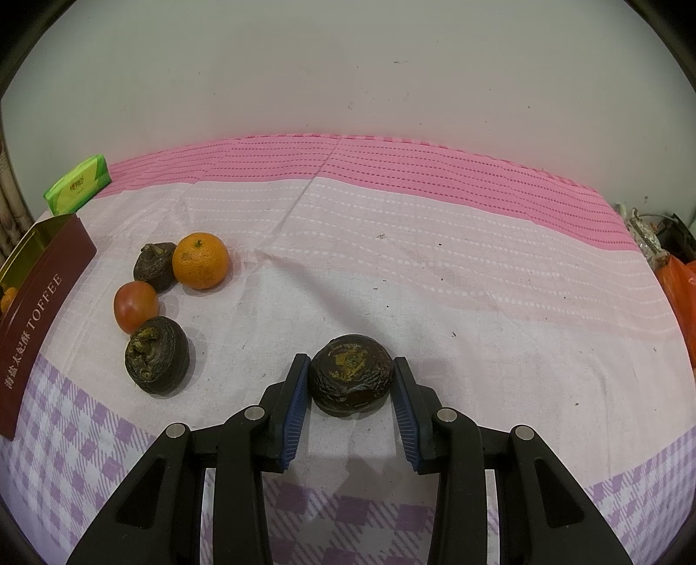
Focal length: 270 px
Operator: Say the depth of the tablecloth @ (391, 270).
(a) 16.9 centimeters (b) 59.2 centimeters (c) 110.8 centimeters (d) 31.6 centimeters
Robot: (a)
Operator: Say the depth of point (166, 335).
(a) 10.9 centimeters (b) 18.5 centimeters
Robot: (a)
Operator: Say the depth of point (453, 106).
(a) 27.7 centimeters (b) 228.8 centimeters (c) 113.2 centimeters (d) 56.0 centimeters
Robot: (a)
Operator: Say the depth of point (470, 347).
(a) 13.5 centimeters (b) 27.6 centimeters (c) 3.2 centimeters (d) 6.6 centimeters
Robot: (a)
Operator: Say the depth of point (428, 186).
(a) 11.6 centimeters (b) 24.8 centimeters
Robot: (b)
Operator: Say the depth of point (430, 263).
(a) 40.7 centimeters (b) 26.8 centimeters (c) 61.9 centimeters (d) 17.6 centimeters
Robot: (d)
